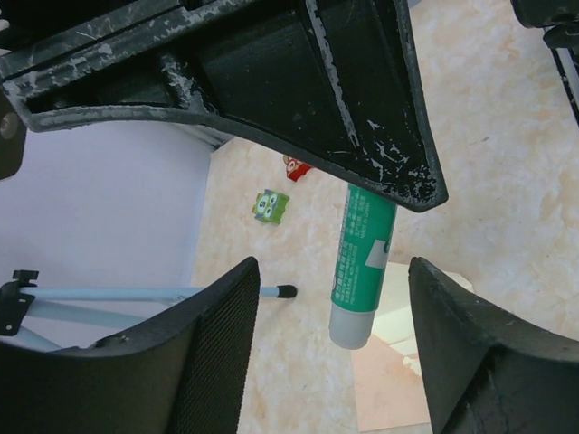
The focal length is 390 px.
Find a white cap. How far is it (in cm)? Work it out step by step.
Pixel: (351, 325)
Edges: (329, 324), (370, 332)
Apparent size = √((370 − 329)² + (332 − 324)²) = 42 px
True size ≈ 1.6 cm
Depth = focal length × true size / apparent size = 390 × 1.6 / 42 = 14.9 cm
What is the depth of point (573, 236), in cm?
33.5
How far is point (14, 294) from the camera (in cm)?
40.2
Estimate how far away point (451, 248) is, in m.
0.411
